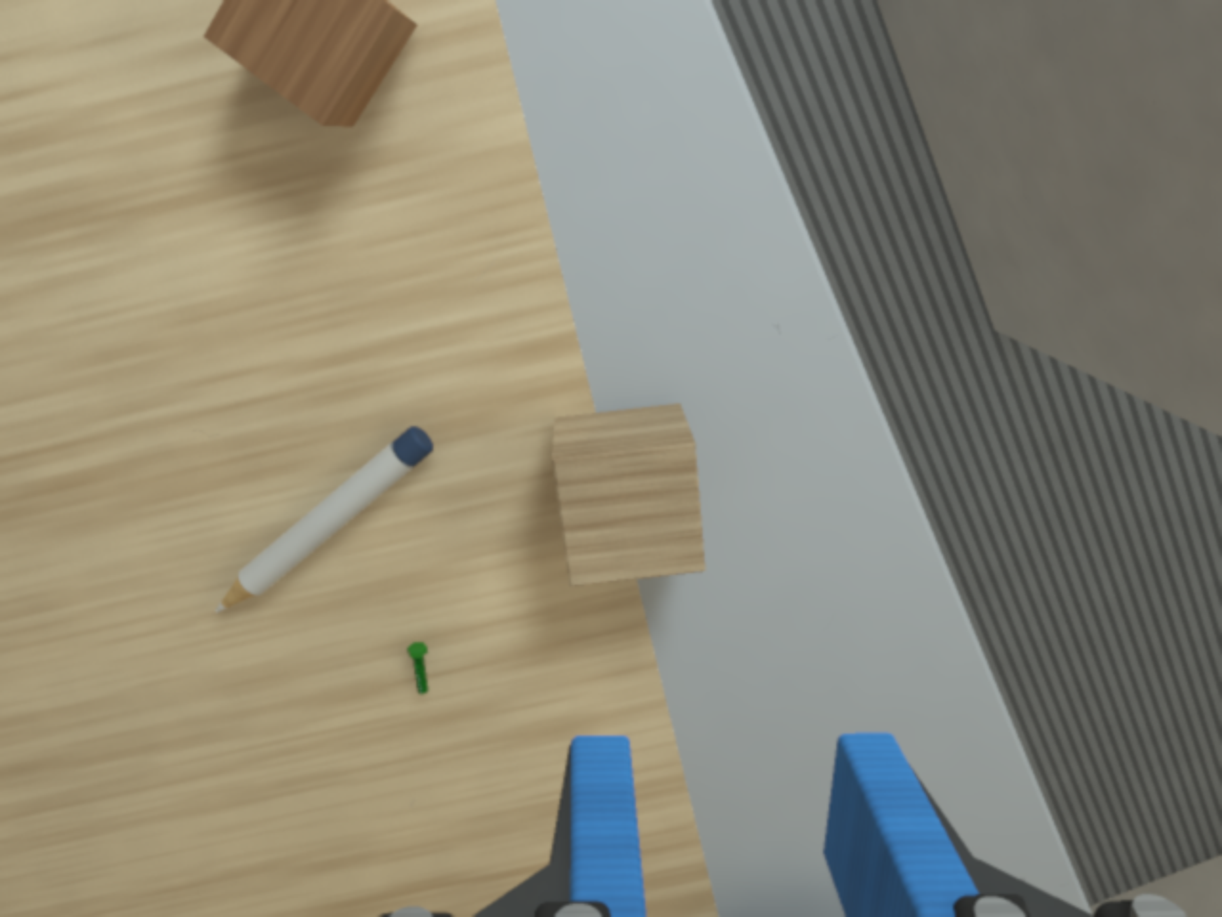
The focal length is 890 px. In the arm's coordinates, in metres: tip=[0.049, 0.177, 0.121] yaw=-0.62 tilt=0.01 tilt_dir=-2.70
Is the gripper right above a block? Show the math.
Block: at (629, 493)
Where the gripper would land: (637, 395)
Gap right in the image ≈ -0.004 m
Gap up in the image ≈ -0.017 m
Image right, in the arm's axes = (cos(yaw), sin(yaw)) = (cos(-0.62), sin(-0.62)) = (0.814, -0.581)
Image up, in the arm's axes = (-sin(yaw), cos(yaw)) = (0.581, 0.814)
Move = gap right × image right + gap up × image up = -0.004 × (0.814, -0.581) + (-0.017) × (0.581, 0.814) = (-0.013, -0.012) m
Goal = tip + move = (0.049, 0.177) + (-0.013, -0.012) = (0.036, 0.165) m
Distance to move = √((-0.013)² + (-0.012)²) = 0.018 m
Lined up (within 0.02 m)? 0.018 < 0.02, so yes
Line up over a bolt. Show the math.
Bolt: at (417, 658)
Where the gripper would land: (637, 395)
Gap right in the image ≈ -0.073 m
Gap up in the image ≈ -0.093 m
Image right, in the arm's axes = (cos(yaw), sin(yaw)) = (cos(-0.62), sin(-0.62)) = (0.814, -0.581)
Image up, in the arm's axes = (-sin(yaw), cos(yaw)) = (0.581, 0.814)
Move = gap right × image right + gap up × image up = -0.073 × (0.814, -0.581) + (-0.093) × (0.581, 0.814) = (-0.113, -0.033) m
Goal = tip + move = (0.049, 0.177) + (-0.113, -0.033) = (-0.064, 0.144) m
Distance to move = √((-0.113)² + (-0.033)²) = 0.118 m
Lined up before moving (within 0.02 m)? 0.118 ≥ 0.02, so no
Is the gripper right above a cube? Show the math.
Cube: at (316, 50)
Where the gripper would land: (637, 395)
Gap right in the image ≈ -0.084 m
Gap up in the image ≈ 0.095 m
Image right, in the arm's axes = (cos(yaw), sin(yaw)) = (cos(-0.62), sin(-0.62)) = (0.814, -0.581)
Image up, in the arm's axes = (-sin(yaw), cos(yaw)) = (0.581, 0.814)
Move = gap right × image right + gap up × image up = -0.084 × (0.814, -0.581) + 0.095 × (0.581, 0.814) = (-0.013, 0.126) m
Goal = tip + move = (0.049, 0.177) + (-0.013, 0.126) = (0.036, 0.303) m
Distance to move = √((-0.013)² + 0.126²) = 0.127 m
Lined up (within 0.02 m)? 0.127 ≥ 0.02, so no
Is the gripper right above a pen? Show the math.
Pen: at (331, 514)
Where the gripper would land: (637, 395)
Gap right in the image ≈ -0.096 m
Gap up in the image ≈ -0.037 m
Image right, in the arm's axes = (cos(yaw), sin(yaw)) = (cos(-0.62), sin(-0.62)) = (0.814, -0.581)
Image up, in the arm's axes = (-sin(yaw), cos(yaw)) = (0.581, 0.814)
Move = gap right × image right + gap up × image up = -0.096 × (0.814, -0.581) + (-0.037) × (0.581, 0.814) = (-0.100, 0.026) m
Goal = tip + move = (0.049, 0.177) + (-0.100, 0.026) = (-0.051, 0.203) m
Distance to move = √((-0.100)² + 0.026²) = 0.103 m
Lined up (within 0.02 m)? 0.103 ≥ 0.02, so no
